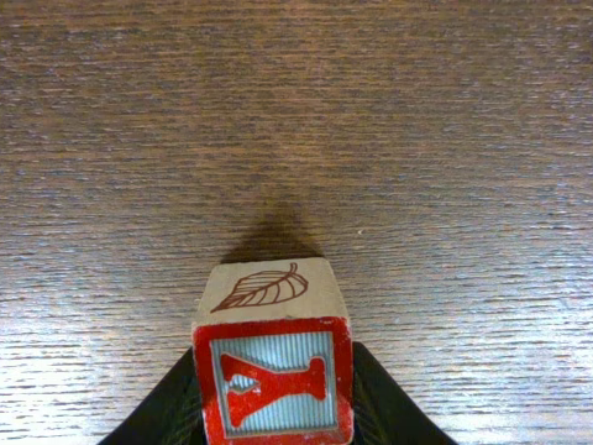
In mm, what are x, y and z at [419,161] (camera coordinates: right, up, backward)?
(30, 15, -98)

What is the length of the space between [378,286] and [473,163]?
0.038 m

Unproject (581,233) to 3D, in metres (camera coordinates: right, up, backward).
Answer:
(0.072, -0.003, -0.103)

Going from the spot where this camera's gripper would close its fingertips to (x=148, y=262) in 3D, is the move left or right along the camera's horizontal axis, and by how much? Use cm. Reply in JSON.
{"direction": "left", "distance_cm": 3.4}

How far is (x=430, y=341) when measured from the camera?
0.110 metres

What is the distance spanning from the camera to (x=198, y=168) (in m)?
0.099

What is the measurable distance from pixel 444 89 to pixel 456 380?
0.255ft

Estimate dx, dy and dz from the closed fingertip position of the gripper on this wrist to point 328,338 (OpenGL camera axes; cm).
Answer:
(1.0, 1.2, 1.9)

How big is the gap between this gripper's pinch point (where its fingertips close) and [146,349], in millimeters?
41

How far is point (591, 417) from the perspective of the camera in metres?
0.116

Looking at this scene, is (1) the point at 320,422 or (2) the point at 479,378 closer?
(1) the point at 320,422

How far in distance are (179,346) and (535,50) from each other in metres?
0.115

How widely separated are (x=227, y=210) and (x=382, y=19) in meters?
0.057

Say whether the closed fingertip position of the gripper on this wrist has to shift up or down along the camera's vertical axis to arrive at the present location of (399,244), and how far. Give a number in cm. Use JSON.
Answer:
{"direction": "up", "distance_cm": 2.8}

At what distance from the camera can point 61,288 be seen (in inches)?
4.17

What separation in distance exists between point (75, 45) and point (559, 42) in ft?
0.363

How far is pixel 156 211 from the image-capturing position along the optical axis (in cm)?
10.1

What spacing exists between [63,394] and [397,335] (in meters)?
0.098

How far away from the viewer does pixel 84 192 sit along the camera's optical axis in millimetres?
100

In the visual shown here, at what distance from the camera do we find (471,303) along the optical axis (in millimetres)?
107

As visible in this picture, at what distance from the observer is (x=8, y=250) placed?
10.3 centimetres

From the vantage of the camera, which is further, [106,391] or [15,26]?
[106,391]

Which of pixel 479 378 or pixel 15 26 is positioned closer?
pixel 15 26

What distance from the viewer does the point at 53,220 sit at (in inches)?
3.99

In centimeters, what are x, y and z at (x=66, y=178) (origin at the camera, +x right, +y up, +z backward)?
(-5.8, 1.1, -9.9)
